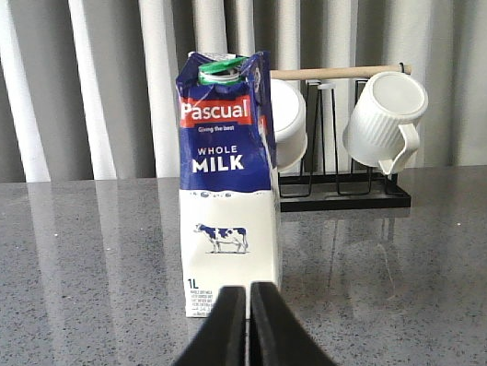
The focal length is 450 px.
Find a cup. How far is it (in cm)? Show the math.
Location: (381, 138)
Endpoints: (368, 165), (410, 77)
Size in the image = √((410 − 368)² + (165 − 77)²) = 98 px
Real size ≈ 11.7 cm
Depth = focal length × real size ÷ size in the image = 450 × 11.7 ÷ 98 = 53.7 cm
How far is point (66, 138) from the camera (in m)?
0.766
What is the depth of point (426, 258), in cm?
45.1
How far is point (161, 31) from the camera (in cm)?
69.3
